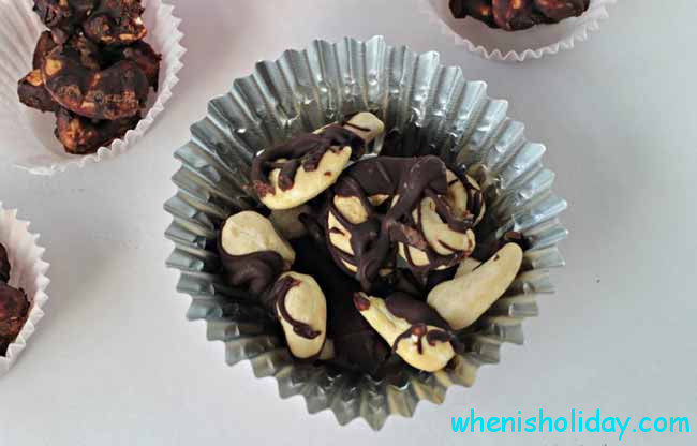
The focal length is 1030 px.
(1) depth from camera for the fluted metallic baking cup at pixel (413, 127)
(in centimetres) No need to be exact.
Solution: ~23 centimetres
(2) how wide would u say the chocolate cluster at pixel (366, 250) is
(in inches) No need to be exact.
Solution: ~2 inches
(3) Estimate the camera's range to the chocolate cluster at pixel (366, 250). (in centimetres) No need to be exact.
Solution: ~20 centimetres
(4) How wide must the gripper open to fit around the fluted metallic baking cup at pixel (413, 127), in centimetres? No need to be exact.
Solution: ~8 centimetres
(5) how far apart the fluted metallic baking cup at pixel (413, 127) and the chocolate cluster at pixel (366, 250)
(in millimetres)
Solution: ~39 millimetres
